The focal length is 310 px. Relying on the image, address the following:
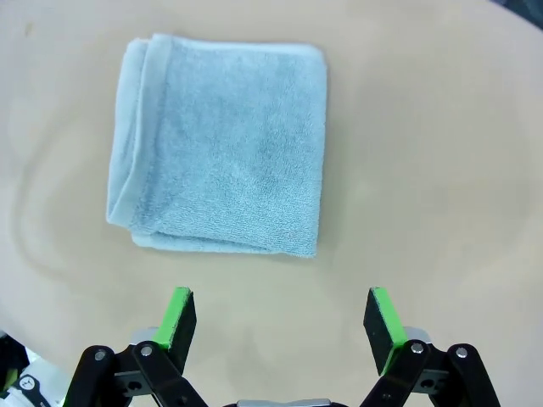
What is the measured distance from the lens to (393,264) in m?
0.264

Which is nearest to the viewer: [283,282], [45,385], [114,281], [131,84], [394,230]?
[131,84]

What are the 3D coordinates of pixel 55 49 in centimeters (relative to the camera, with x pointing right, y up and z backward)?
(-25.6, 18.9, -26.1)

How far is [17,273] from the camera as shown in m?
0.335

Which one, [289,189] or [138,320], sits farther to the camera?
[138,320]

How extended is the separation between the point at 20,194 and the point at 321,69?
38.8 centimetres

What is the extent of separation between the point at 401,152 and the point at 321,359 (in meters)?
0.220

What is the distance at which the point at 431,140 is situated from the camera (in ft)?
0.783

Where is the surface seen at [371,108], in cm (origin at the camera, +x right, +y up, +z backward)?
(8.3, 8.5, -24.1)

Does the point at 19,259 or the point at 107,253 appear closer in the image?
the point at 107,253

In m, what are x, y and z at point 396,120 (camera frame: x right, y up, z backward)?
(0.105, 0.076, -0.240)

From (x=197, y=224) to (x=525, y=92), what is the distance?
13.52 inches

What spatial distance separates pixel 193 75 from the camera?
0.819ft

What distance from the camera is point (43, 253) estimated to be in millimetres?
316

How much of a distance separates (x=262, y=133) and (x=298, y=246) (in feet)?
0.328

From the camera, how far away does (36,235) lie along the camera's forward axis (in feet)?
1.024

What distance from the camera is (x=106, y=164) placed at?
0.917 feet

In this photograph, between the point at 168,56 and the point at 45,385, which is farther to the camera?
the point at 45,385

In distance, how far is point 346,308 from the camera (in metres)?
0.278

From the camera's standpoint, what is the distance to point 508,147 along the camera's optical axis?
22.8 cm

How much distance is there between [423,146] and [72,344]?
495mm

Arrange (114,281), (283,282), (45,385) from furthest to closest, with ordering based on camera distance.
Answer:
1. (45,385)
2. (114,281)
3. (283,282)

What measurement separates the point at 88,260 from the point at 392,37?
38.6 cm
